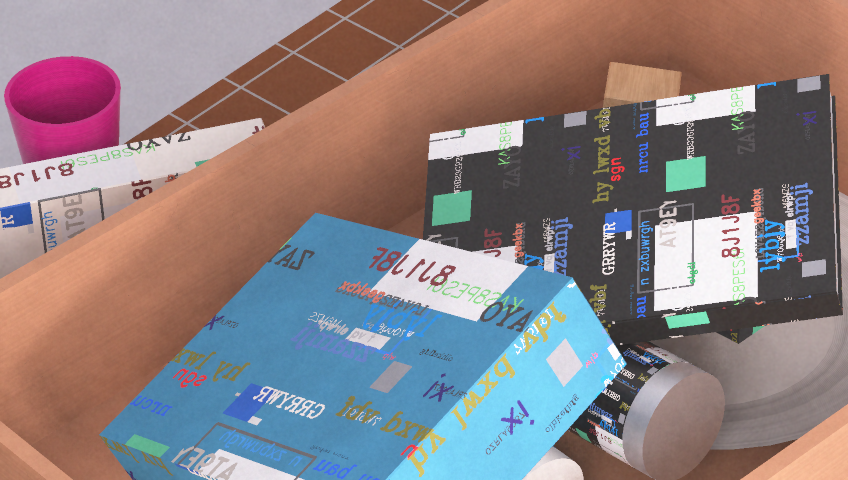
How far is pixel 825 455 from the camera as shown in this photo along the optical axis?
174.6cm

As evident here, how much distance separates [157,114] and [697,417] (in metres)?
1.404

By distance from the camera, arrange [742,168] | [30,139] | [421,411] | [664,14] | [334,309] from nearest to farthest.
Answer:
[421,411] < [334,309] < [742,168] < [30,139] < [664,14]

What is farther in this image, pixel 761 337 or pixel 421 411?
pixel 761 337

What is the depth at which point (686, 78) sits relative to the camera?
2168mm

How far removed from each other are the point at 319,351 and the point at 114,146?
0.345m

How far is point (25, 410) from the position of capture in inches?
75.08

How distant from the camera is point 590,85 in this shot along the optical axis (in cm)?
213.7

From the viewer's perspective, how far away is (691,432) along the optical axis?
183.1 centimetres

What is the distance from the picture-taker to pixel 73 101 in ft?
6.802

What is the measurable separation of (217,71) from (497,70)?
1172 mm

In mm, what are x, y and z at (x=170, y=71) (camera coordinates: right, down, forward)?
(-240, -159, 3211)

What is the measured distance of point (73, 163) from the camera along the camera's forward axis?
1.995m

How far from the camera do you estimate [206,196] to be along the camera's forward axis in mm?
1929

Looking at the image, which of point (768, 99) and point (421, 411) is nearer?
point (421, 411)

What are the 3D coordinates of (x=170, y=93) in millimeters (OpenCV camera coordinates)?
(-238, -137, 3185)

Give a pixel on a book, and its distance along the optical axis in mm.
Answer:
[659,206], 1867 mm

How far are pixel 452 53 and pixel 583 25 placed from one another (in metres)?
0.115
